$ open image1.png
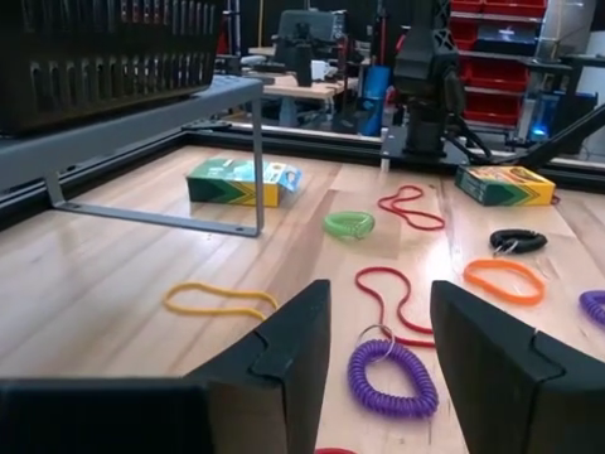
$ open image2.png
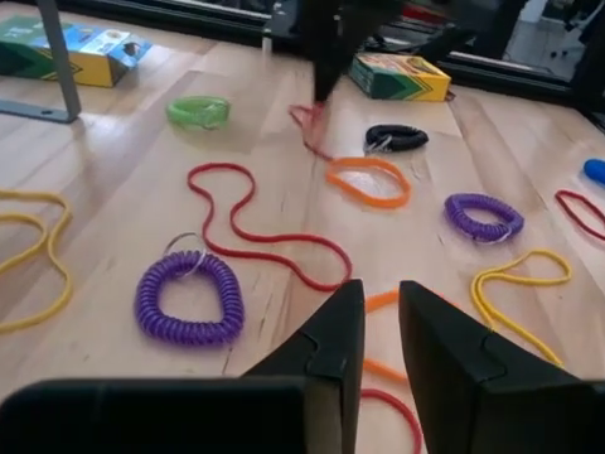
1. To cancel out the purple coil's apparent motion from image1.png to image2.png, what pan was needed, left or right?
Left
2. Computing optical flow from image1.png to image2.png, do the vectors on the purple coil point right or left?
Left
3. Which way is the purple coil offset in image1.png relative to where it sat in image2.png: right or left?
Right
